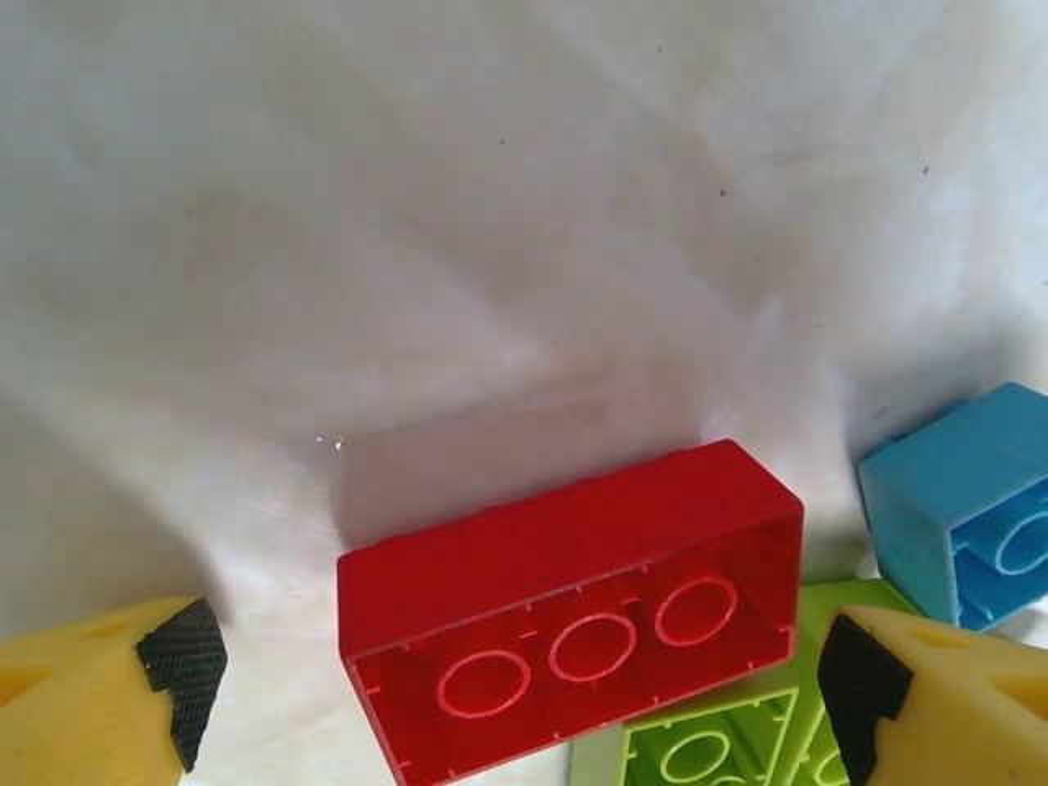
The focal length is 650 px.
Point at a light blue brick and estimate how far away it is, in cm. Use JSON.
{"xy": [965, 500], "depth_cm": 10.0}
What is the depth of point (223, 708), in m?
0.11
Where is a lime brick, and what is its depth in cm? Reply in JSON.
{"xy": [721, 745], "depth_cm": 11.2}
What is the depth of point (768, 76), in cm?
8.3
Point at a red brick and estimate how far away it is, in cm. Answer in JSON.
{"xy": [573, 590], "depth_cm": 9.0}
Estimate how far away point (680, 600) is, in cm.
9.6
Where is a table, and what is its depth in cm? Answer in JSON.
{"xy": [492, 213], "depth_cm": 8.2}
